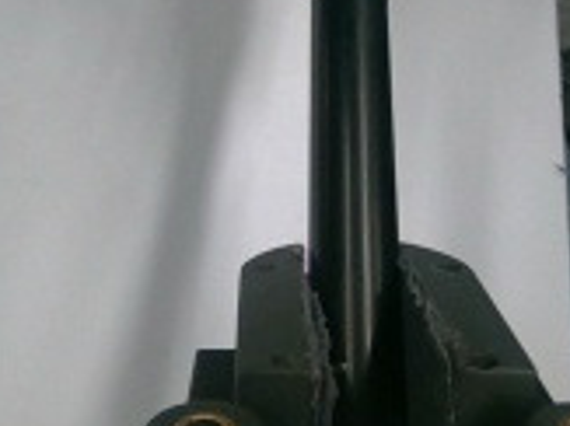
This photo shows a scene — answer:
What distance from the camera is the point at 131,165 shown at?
8.28 inches

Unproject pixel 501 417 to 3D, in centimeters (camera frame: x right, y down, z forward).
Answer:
(2.1, 2.0, 7.3)

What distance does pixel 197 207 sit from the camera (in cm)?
20.6

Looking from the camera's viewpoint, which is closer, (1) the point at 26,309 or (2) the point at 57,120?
(1) the point at 26,309

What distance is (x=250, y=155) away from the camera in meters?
0.21

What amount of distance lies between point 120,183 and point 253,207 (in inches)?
1.45

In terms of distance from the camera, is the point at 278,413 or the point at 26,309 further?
the point at 26,309

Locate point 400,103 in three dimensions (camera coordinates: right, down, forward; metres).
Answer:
(0.034, -0.032, 0.225)

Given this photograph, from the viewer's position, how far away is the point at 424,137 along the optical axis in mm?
220

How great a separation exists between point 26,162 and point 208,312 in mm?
67

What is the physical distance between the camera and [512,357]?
0.08 meters

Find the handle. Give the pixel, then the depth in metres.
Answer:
(351,193), 0.100 metres

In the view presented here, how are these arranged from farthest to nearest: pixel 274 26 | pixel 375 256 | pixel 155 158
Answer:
1. pixel 274 26
2. pixel 155 158
3. pixel 375 256

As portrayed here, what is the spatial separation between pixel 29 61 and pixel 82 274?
7.1 cm

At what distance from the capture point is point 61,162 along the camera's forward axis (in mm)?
209

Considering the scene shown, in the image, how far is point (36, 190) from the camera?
0.673 feet

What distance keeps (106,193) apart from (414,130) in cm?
8.9

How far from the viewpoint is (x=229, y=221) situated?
0.20 metres
